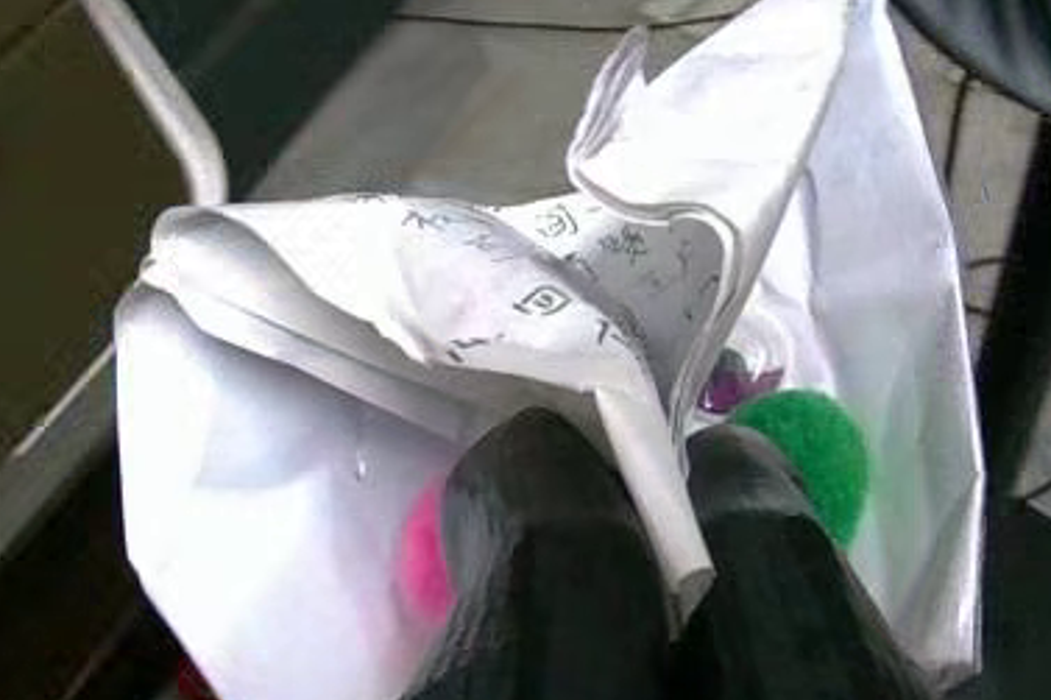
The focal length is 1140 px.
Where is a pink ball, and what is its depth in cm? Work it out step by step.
Pixel: (427, 592)
Edge pixels: (418, 493), (427, 621)
Size in the image = √((427 − 418)² + (621 − 493)²) = 128 px
True size ≈ 1.3 cm
Depth = focal length × true size ÷ size in the image = 1140 × 1.3 ÷ 128 = 11.6 cm
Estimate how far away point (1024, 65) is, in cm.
29.2
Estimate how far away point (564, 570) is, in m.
0.067
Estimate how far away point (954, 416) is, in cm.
12.5
